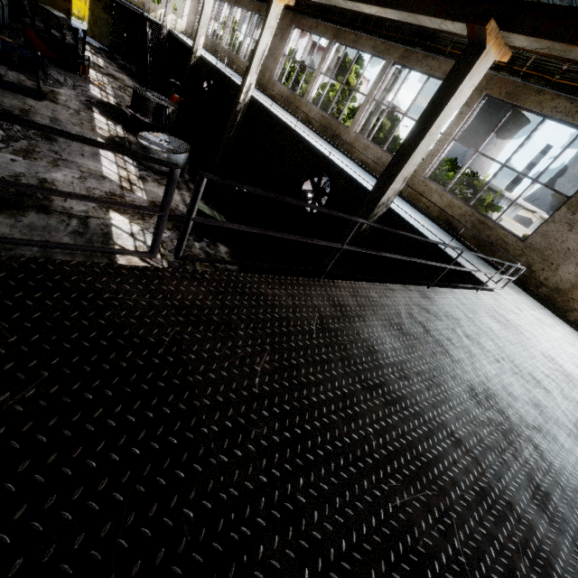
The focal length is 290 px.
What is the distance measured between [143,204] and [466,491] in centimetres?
1096

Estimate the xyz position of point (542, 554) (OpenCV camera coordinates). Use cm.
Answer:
(134, 140, 153)

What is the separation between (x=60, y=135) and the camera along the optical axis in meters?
1.13

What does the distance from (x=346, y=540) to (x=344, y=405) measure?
622 millimetres

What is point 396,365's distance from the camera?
222 cm

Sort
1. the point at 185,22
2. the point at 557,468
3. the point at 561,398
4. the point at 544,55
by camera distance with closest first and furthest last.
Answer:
the point at 557,468 < the point at 561,398 < the point at 544,55 < the point at 185,22

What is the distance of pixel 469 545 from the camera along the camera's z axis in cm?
137

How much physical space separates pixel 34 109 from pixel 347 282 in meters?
15.2

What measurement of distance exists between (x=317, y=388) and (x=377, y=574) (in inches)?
30.9

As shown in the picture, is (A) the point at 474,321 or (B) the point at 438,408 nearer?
(B) the point at 438,408

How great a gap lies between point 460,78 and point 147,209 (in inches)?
292

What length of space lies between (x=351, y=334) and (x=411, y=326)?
942 mm

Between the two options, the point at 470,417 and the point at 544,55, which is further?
the point at 544,55

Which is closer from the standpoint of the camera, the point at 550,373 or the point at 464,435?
the point at 464,435

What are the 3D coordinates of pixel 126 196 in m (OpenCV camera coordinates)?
(-5.48, -3.13, 9.77)

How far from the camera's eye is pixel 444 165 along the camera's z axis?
77.8 ft

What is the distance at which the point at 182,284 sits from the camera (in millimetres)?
1803

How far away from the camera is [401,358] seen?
2338mm

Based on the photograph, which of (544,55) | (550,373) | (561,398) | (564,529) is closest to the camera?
(564,529)

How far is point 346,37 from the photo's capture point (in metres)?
12.6

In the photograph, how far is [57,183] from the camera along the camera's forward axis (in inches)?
337

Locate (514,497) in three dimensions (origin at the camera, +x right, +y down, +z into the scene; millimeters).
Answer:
(1364, 1261, 1750)

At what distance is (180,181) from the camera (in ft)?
41.2
